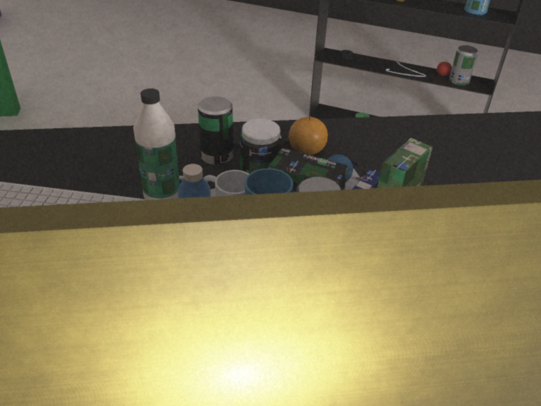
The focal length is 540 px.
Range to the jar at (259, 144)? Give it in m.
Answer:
Approximately 0.981 metres
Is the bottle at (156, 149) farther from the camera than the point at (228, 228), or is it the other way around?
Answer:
The bottle at (156, 149)
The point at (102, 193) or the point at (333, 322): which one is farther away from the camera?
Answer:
The point at (102, 193)
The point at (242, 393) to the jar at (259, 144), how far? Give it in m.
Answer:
Approximately 0.644 metres
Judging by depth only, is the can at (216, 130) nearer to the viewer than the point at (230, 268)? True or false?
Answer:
False
